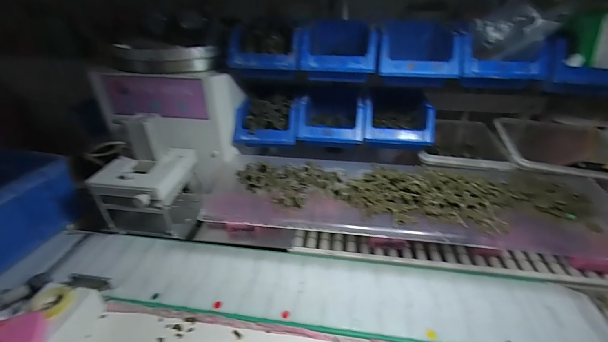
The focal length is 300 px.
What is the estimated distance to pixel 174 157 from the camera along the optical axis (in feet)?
1.781

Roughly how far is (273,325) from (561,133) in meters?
0.676

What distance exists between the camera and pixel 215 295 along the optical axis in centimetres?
42.6

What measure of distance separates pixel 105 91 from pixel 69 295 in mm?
365

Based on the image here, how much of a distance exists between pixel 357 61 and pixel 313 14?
0.363 m

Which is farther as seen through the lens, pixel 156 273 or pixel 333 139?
pixel 333 139

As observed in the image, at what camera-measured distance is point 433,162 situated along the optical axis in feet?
1.747

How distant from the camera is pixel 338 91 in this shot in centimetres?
65.9

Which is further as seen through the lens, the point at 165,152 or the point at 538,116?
the point at 538,116

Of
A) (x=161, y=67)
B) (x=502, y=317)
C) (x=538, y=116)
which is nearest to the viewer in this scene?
(x=502, y=317)

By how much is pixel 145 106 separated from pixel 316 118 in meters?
0.344

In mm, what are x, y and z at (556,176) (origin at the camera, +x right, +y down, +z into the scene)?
(418, 9, 487)

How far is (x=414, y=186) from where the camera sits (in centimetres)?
43.9

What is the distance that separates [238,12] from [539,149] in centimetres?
76.9

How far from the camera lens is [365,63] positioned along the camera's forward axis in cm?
47.8

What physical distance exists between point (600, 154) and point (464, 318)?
43.7 cm

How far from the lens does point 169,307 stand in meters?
0.414

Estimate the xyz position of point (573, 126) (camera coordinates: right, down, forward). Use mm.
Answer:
(542, -90, 593)

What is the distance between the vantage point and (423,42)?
0.618m

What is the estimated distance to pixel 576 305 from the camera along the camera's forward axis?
0.413 metres

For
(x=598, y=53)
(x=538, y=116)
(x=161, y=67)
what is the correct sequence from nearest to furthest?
1. (x=598, y=53)
2. (x=161, y=67)
3. (x=538, y=116)

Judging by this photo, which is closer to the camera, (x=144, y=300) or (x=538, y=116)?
(x=144, y=300)

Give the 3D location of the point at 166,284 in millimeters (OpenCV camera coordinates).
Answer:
(-205, 169, 440)
